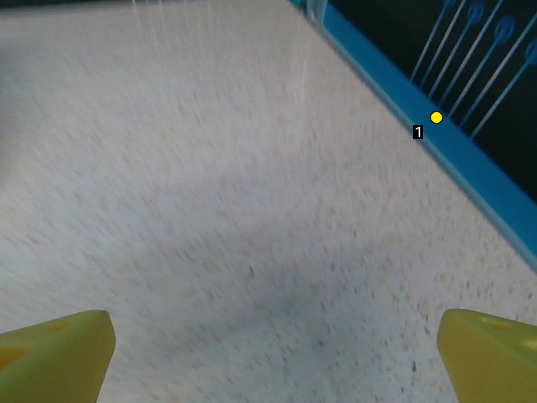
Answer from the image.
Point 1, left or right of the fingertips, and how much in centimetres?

right 18.3 cm

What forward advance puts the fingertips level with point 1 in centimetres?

30.2 cm

